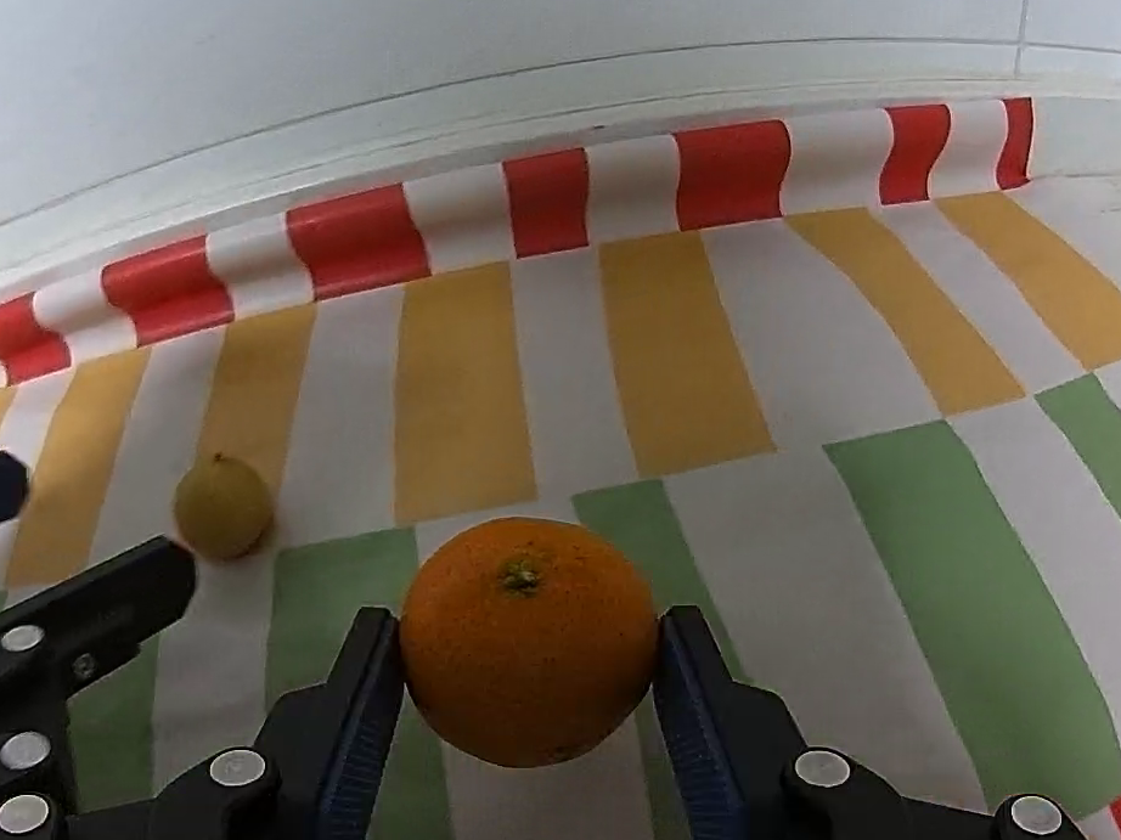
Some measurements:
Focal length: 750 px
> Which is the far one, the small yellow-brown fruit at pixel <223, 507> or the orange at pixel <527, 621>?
small yellow-brown fruit
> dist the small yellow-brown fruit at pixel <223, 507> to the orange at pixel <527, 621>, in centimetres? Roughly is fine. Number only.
11
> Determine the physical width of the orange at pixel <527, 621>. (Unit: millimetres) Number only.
39
